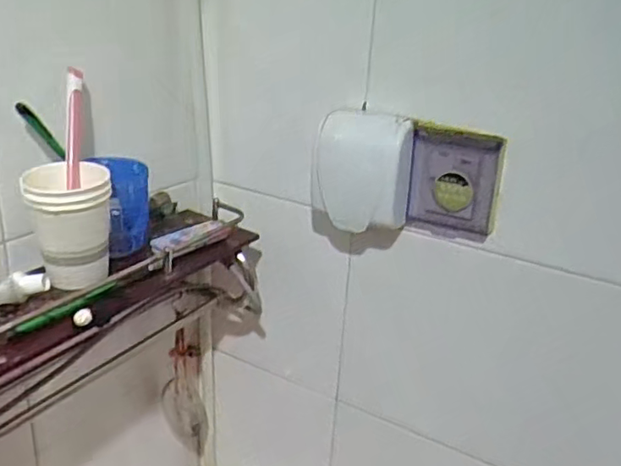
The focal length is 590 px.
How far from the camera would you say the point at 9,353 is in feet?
1.465

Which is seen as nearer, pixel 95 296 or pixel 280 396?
pixel 95 296

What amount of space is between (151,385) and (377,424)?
31.2cm

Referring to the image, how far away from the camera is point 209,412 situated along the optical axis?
89.0cm

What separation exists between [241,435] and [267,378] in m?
0.125

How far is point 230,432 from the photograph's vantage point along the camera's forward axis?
2.917 ft

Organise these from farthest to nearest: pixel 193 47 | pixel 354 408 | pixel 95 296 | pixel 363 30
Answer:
pixel 354 408 > pixel 193 47 > pixel 363 30 > pixel 95 296

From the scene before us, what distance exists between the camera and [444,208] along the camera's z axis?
58.1 centimetres

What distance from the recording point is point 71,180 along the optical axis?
53.5cm

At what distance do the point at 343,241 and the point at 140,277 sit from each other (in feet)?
0.753

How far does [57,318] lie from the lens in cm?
47.9

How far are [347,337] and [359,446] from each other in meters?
0.180

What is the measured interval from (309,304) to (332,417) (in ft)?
0.541

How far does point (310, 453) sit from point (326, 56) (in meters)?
0.539

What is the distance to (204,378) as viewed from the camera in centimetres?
86.8

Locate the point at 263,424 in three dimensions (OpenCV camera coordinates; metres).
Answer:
(-0.068, 0.278, 0.856)

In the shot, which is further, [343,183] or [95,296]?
[343,183]

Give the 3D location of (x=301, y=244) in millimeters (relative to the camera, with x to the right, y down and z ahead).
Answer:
(-11, 14, 709)

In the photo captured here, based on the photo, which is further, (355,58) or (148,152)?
(148,152)

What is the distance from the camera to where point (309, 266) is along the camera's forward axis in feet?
2.345

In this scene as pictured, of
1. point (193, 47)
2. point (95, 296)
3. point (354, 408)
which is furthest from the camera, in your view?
point (354, 408)

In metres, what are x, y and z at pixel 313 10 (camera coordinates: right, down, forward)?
(0.003, -0.235, 0.626)

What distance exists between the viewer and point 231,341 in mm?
821
